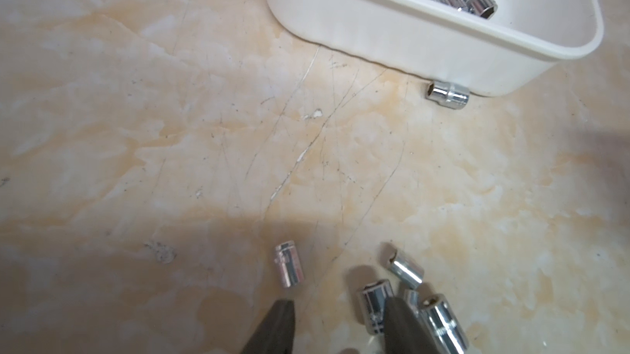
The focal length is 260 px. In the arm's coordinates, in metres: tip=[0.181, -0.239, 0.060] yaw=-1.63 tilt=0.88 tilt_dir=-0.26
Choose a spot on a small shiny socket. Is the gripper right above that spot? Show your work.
Small shiny socket: pixel (286, 251)
Going straight down, the gripper lands at: (313, 299)
Error right in the image ≈ -0.017 m
Error up in the image ≈ 0.023 m
Image right, in the arm's axes = (cos(yaw), sin(yaw)) = (cos(-1.63), sin(-1.63)) = (-0.059, -0.998)
Image up, in the arm's axes = (-sin(yaw), cos(yaw)) = (0.998, -0.059)
Move = error right × image right + error up × image up = -0.017 × (-0.059, -0.998) + 0.023 × (0.998, -0.059) = (0.024, 0.016) m
New position = tip + move = (0.181, -0.239) + (0.024, 0.016) = (0.205, -0.223) m
Length of the move = √(0.024² + 0.016²) = 0.029 m
Lined up (within 0.02 m)? 0.029 ≥ 0.02, so no
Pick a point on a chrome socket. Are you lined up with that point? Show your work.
Chrome socket: pixel (448, 94)
Going straight down, the gripper lands at: (313, 299)
Error right in the image ≈ 0.096 m
Error up in the image ≈ 0.133 m
Image right, in the arm's axes = (cos(yaw), sin(yaw)) = (cos(-1.63), sin(-1.63)) = (-0.059, -0.998)
Image up, in the arm's axes = (-sin(yaw), cos(yaw)) = (0.998, -0.059)
Move = error right × image right + error up × image up = 0.096 × (-0.059, -0.998) + 0.133 × (0.998, -0.059) = (0.127, -0.104) m
New position = tip + move = (0.181, -0.239) + (0.127, -0.104) = (0.308, -0.343) m
Length of the move = √(0.127² + (-0.104)²) = 0.164 m
Lined up (within 0.02 m)? 0.164 ≥ 0.02, so no
